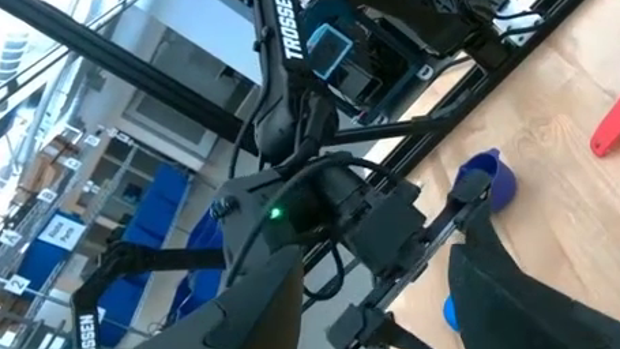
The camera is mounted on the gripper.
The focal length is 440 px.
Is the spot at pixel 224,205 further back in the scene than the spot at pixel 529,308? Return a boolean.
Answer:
true
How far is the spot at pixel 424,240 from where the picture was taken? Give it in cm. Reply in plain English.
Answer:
Its depth is about 34.6 cm.
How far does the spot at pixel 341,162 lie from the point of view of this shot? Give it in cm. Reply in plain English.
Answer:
Its depth is about 39.9 cm.
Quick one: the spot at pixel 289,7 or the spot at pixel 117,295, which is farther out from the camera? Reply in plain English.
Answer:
The spot at pixel 117,295 is further.
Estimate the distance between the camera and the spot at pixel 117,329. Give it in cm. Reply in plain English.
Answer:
The depth is 305.8 cm.
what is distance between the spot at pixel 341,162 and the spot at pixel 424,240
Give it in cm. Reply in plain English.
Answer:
It's about 10.3 cm.
